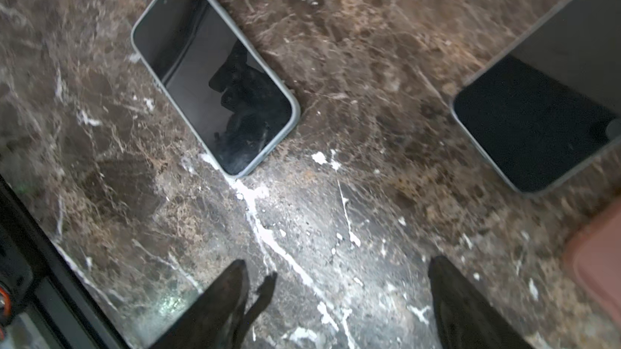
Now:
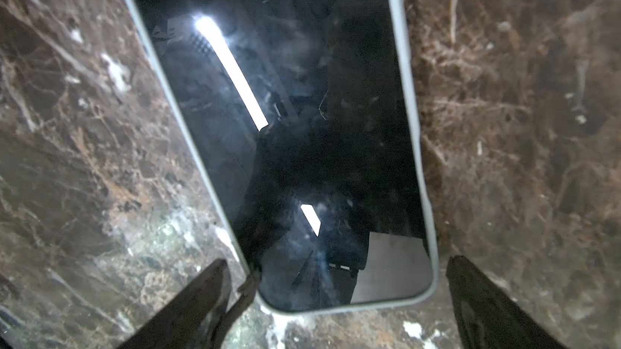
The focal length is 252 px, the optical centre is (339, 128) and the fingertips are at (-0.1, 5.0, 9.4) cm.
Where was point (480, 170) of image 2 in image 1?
[292, 48]
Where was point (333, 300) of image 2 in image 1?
[257, 150]
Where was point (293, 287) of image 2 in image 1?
[237, 154]
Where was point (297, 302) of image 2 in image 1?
[241, 163]
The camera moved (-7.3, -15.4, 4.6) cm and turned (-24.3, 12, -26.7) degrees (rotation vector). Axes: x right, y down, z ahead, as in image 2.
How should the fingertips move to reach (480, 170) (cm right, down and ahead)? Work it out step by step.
Same point in image 1: (292, 48)
Lens distortion: small
Corrected for the turn = (292, 48) rotated by (24.3, -12, 26.7) degrees = (300, -139)
Disparity in y = -139 - 170 = -309 px
Pixels from centre = -139 - 128 = -267 px
Depth = (focal length * move down - pixels from centre * move ahead) / disparity = (252 * (-15.4) - (-267) * 4.6) / (-309) = (-3880.8 - (-1228.2)) / (-309) = -2652.6 / (-309) = 8.6 cm
Right of the camera = (x - centre x) * depth / focal length = (480 - 339) * 8.6 / 252 = 4.8 cm
Down from the camera = (y - centre y) * depth / focal length = (170 - 128) * 8.6 / 252 = 1.4 cm
Offset = (right, down, depth) - fingertips = (4.8, 1.4, 8.6) - (-0.1, 5.0, 9.4) = (4.9, -3.6, -0.8) cm
Would closing now pinch that exact spot? no
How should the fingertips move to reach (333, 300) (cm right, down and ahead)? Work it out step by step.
Same point in image 1: (257, 150)
Lens distortion: small
Corrected for the turn = (257, 150) rotated by (24.3, -12, 26.7) degrees = (210, -23)
Disparity in y = -23 - 300 = -323 px
Pixels from centre = -23 - 128 = -151 px
Depth = (focal length * move down - pixels from centre * move ahead) / disparity = (252 * (-15.4) - (-151) * 4.6) / (-323) = (-3880.8 - (-694.6)) / (-323) = -3186.2 / (-323) = 9.9 cm
Right of the camera ≈ -0.3 cm
Down from the camera ≈ 6.3 cm
Offset = (right, down, depth) - fingertips = (-0.3, 6.3, 9.9) - (-0.1, 5.0, 9.4) = (-0.2, 1.3, 0.5) cm
Would closing now pinch that exact spot? maybe
